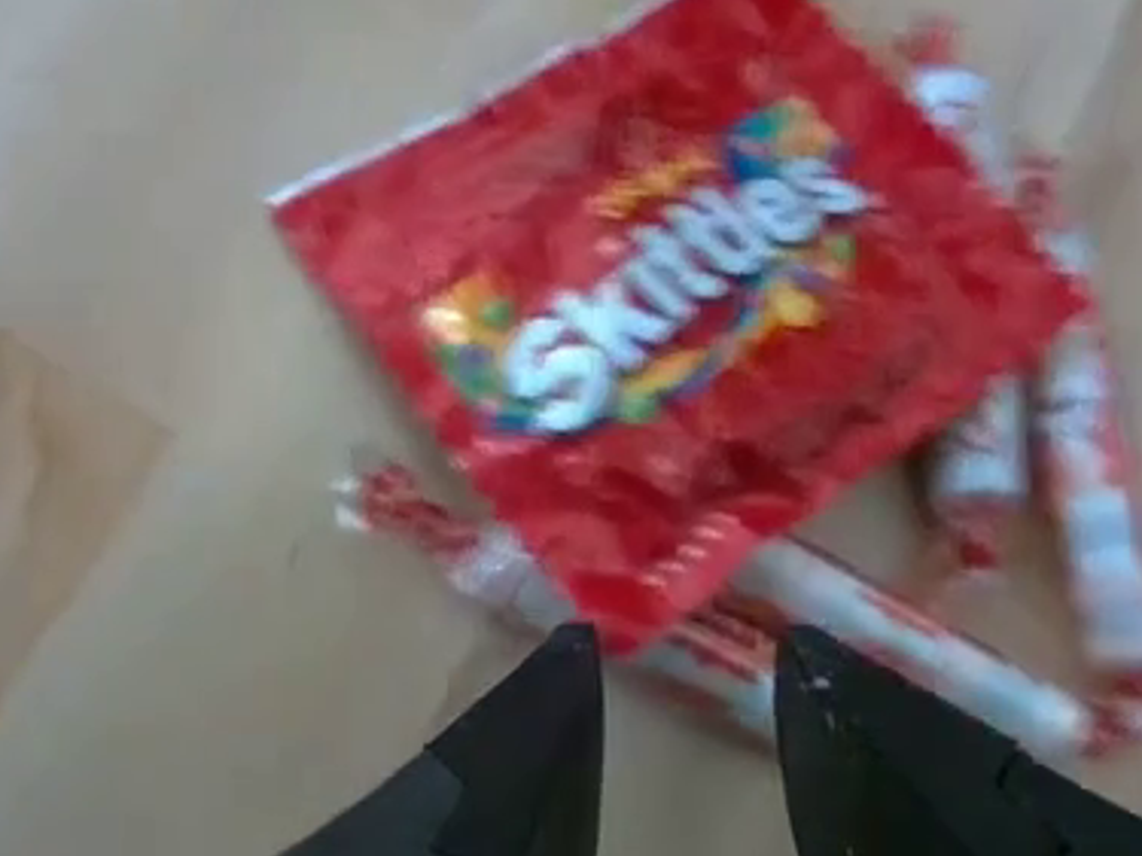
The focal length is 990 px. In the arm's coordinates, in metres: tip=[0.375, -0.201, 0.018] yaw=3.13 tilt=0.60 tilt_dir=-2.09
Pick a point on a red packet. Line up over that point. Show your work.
Red packet: pixel (686, 275)
Where the gripper would land: (675, 665)
Error right in the picture ≈ 0.002 m
Error up in the picture ≈ 0.047 m
Picture right, in the arm's axes = (cos(yaw), sin(yaw)) = (cos(3.13), sin(3.13)) = (-1.000, 0.012)
Picture up, in the arm's axes = (-sin(yaw), cos(yaw)) = (-0.012, -1.000)
Move = error right × picture right + error up × picture up = 0.002 × (-1.000, 0.012) + 0.047 × (-0.012, -1.000) = (-0.003, -0.047) m
New position = tip + move = (0.375, -0.201) + (-0.003, -0.047) = (0.372, -0.248) m
Length of the move = √((-0.003)² + (-0.047)²) = 0.047 m
Already lined up (within 0.02 m)? 0.047 ≥ 0.02, so no
